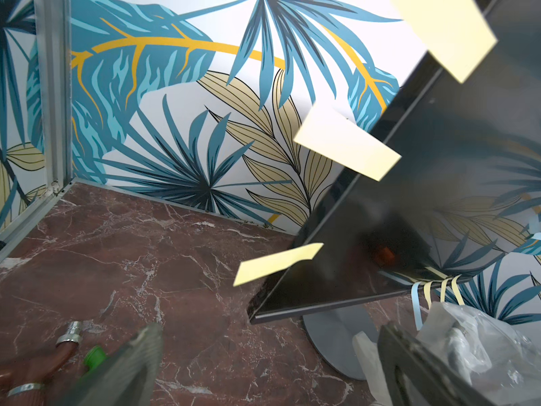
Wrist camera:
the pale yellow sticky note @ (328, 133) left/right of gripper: right
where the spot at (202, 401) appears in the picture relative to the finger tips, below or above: below
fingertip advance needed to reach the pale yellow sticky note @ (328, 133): 1.9 inches
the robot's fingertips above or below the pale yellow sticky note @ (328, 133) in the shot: below
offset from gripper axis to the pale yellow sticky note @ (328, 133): right: 1.1 inches, then up: 2.6 inches
